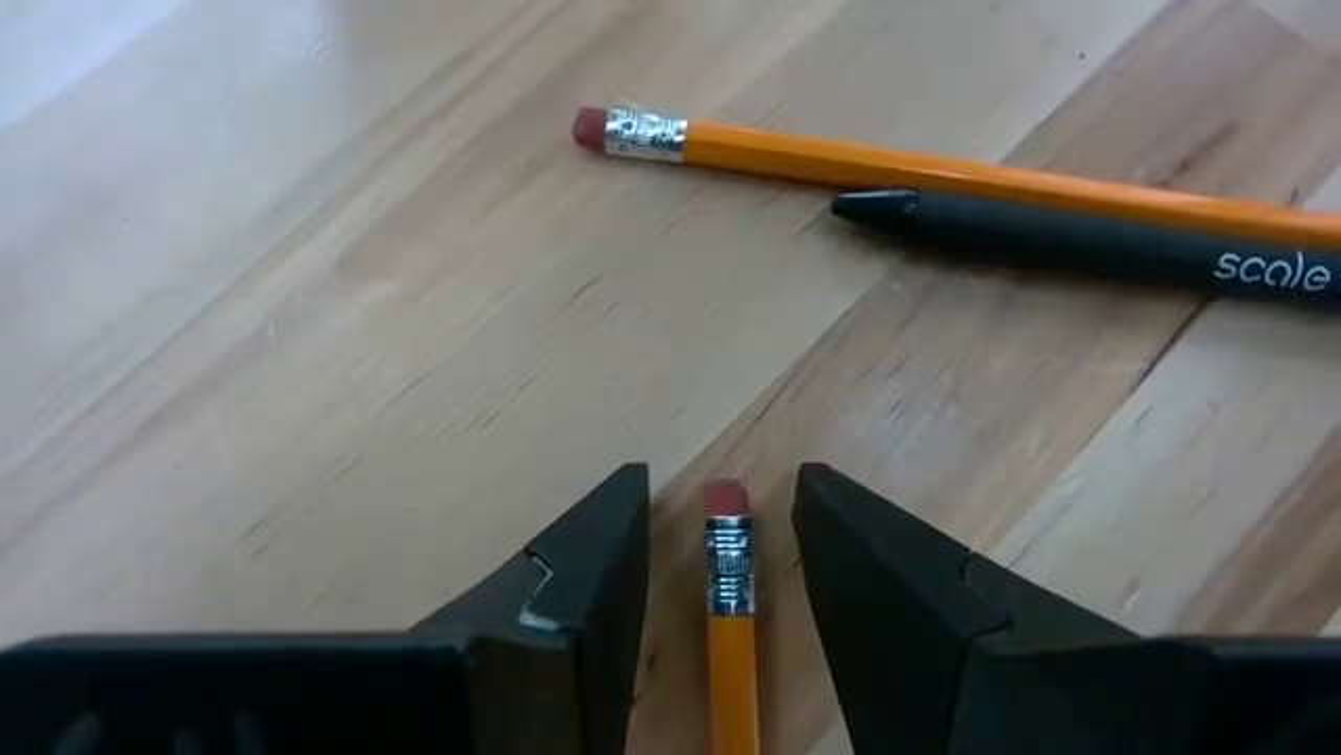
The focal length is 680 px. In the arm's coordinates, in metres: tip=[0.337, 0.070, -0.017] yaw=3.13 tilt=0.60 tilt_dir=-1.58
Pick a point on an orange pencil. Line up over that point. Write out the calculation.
Orange pencil: pixel (730, 628)
Where the gripper would land: (738, 502)
Gap right in the image ≈ -0.002 m
Gap up in the image ≈ -0.019 m
Image right, in the arm's axes = (cos(yaw), sin(yaw)) = (cos(3.13), sin(3.13)) = (-1.000, 0.012)
Image up, in the arm's axes = (-sin(yaw), cos(yaw)) = (-0.012, -1.000)
Move = gap right · image right + gap up · image up = -0.002 · (-1.000, 0.012) + (-0.019) · (-0.012, -1.000) = (0.002, 0.019) m
Goal = tip + move = (0.337, 0.070) + (0.002, 0.019) = (0.339, 0.089) m
Distance to move = √(0.002² + 0.019²) = 0.019 m
Already lined up (within 0.02 m)? 0.019 < 0.02, so yes
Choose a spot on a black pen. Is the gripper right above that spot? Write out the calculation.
Black pen: pixel (1090, 238)
Where the gripper would land: (738, 502)
Gap right in the image ≈ 0.059 m
Gap up in the image ≈ 0.042 m
Image right, in the arm's axes = (cos(yaw), sin(yaw)) = (cos(3.13), sin(3.13)) = (-1.000, 0.012)
Image up, in the arm's axes = (-sin(yaw), cos(yaw)) = (-0.012, -1.000)
Move = gap right · image right + gap up · image up = 0.059 · (-1.000, 0.012) + 0.042 · (-0.012, -1.000) = (-0.060, -0.041) m
Goal = tip + move = (0.337, 0.070) + (-0.060, -0.041) = (0.277, 0.029) m
Distance to move = √((-0.060)² + (-0.041)²) = 0.073 m
Lined up (within 0.02 m)? 0.073 ≥ 0.02, so no
